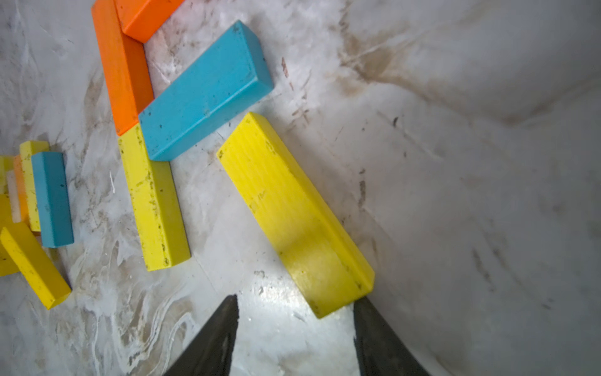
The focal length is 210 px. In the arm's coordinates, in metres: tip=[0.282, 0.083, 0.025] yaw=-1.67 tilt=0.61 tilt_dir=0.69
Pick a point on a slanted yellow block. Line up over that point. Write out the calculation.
Slanted yellow block: pixel (293, 211)
Where the gripper would land: (309, 292)
Error right in the picture ~ -0.002 m
Error up in the picture ~ 0.041 m
Picture right, in the arm's axes = (cos(yaw), sin(yaw)) = (cos(-1.67), sin(-1.67)) = (-0.099, -0.995)
Picture up, in the arm's axes = (-sin(yaw), cos(yaw)) = (0.995, -0.099)
Move = error right * picture right + error up * picture up = -0.002 * (-0.099, -0.995) + 0.041 * (0.995, -0.099) = (0.041, -0.002) m
New position = tip + move = (0.282, 0.083) + (0.041, -0.002) = (0.323, 0.081) m
Distance to move = sqrt(0.041**2 + (-0.002)**2) = 0.041 m
Lined up before the move (within 0.02 m)? 0.041 >= 0.02, so no
